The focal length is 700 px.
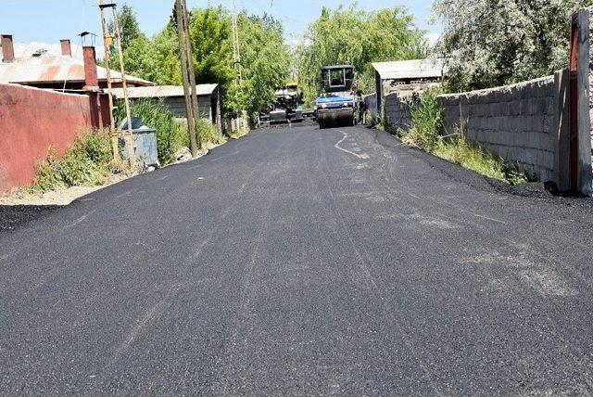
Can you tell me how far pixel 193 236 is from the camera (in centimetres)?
907

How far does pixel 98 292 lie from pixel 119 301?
47 centimetres

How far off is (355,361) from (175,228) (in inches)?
225

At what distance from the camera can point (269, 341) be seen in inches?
192

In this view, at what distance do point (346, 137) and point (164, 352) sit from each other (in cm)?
2662

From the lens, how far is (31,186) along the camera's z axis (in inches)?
624

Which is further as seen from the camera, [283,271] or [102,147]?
[102,147]

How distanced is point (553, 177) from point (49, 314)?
7.89m

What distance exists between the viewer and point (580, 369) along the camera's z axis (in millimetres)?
4125

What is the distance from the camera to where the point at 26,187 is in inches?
608

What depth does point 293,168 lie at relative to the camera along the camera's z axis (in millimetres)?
17828

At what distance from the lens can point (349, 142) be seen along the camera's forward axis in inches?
1079

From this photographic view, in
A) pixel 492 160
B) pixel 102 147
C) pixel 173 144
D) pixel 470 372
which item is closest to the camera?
pixel 470 372

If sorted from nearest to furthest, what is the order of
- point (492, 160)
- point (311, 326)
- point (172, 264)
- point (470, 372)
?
1. point (470, 372)
2. point (311, 326)
3. point (172, 264)
4. point (492, 160)

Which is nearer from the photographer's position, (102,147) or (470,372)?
(470,372)

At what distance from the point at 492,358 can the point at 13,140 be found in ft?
43.9

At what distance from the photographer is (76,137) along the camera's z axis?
19.9 m

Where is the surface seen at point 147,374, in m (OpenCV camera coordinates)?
(-0.93, 1.10, 4.42)

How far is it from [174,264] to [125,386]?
10.6 ft

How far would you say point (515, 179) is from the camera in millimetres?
12391

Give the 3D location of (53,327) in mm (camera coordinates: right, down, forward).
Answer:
(-1901, 1010, 5508)

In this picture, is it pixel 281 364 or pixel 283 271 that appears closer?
pixel 281 364

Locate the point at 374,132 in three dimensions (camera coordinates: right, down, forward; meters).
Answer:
(3.83, -3.24, 34.44)
